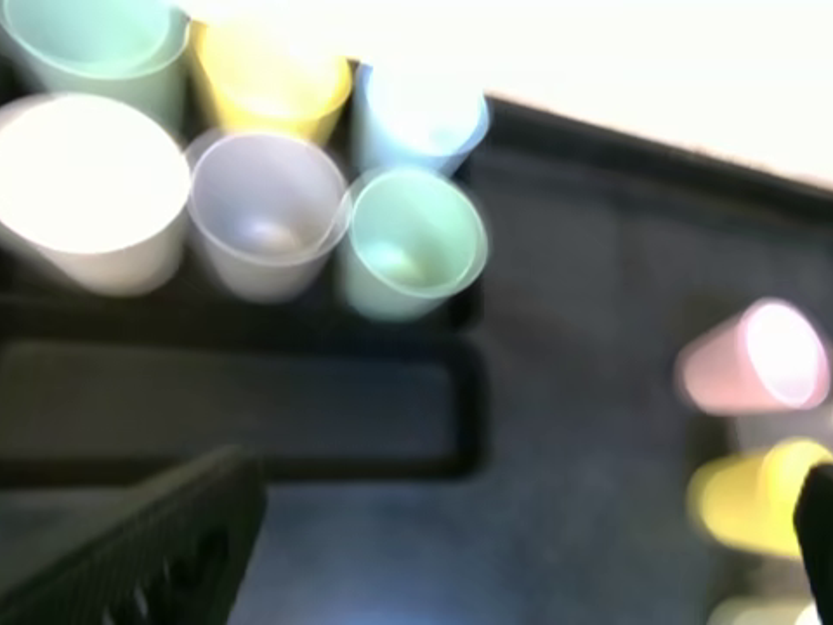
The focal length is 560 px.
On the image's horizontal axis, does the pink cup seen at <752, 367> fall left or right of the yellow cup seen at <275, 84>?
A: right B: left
A: right
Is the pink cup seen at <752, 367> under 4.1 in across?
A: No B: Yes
B: Yes
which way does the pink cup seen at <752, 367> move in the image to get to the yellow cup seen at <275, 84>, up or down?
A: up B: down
A: up
